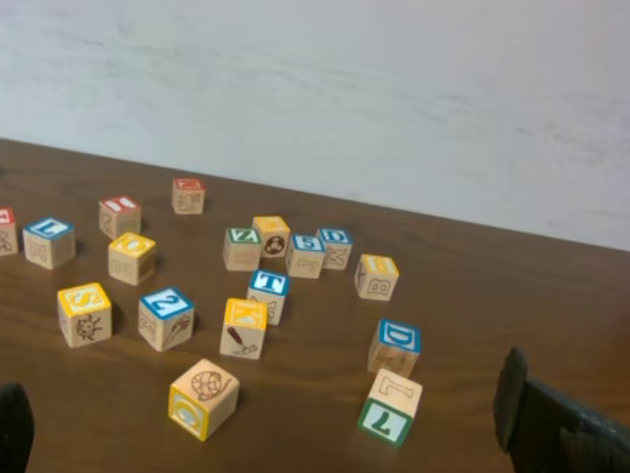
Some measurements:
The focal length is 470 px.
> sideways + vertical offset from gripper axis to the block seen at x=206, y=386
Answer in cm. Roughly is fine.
left: 3 centimeters, down: 11 centimeters
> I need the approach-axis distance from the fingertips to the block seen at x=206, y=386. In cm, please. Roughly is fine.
14 centimeters
